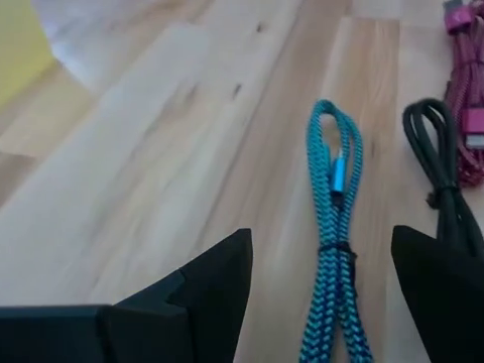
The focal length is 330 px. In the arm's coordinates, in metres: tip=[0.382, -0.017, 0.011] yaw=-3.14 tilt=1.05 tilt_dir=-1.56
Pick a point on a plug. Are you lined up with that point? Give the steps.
Plug: at (475, 120)
Spot straight below the gripper: (319, 260)
Gap right in the image ≈ 0.072 m
Gap up in the image ≈ 0.060 m
Image right, in the arm's axes = (cos(yaw), sin(yaw)) = (cos(-3.14), sin(-3.14)) = (-1.000, -0.002)
Image up, in the arm's axes = (-sin(yaw), cos(yaw)) = (0.002, -1.000)
Move = gap right × image right + gap up × image up = 0.072 × (-1.000, -0.002) + 0.060 × (0.002, -1.000) = (-0.072, -0.060) m
Target = tip + move = (0.382, -0.017) + (-0.072, -0.060) = (0.310, -0.077) m
Distance to move = √((-0.072)² + (-0.060)²) = 0.094 m
Lined up (within 0.02 m)? 0.094 ≥ 0.02, so no
